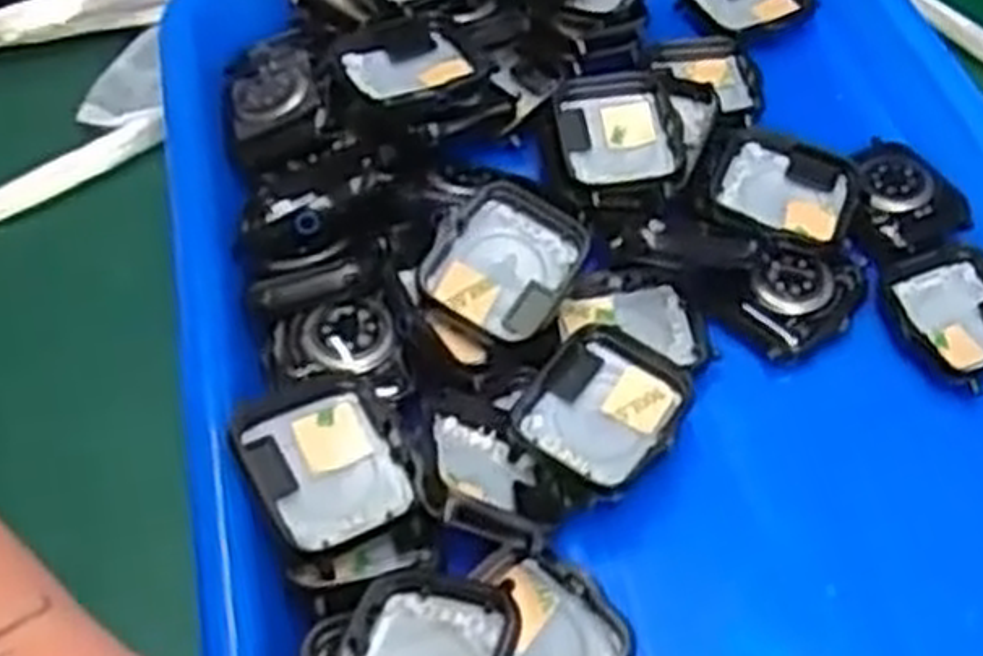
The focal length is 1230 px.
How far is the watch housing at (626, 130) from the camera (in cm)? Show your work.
Opposite edges: (554, 137), (681, 137)
True span ~ 3.9 cm
Span in the image = 681 - 554 = 127 px
Distance = focal length * true span / span in the image = 1230 * 3.9 / 127 = 37.8 cm
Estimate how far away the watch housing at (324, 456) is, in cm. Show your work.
Opposite edges: (290, 386), (363, 542)
True span ~ 4.1 cm
Span in the image = sqrt((363 - 290)**2 + (542 - 386)**2) = 172 px
Distance = focal length * true span / span in the image = 1230 * 4.1 / 172 = 29.3 cm
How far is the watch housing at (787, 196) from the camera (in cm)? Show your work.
Opposite edges: (704, 167), (852, 208)
True span ~ 4.7 cm
Span in the image = sqrt((852 - 704)**2 + (208 - 167)**2) = 154 px
Distance = focal length * true span / span in the image = 1230 * 4.7 / 154 = 37.5 cm
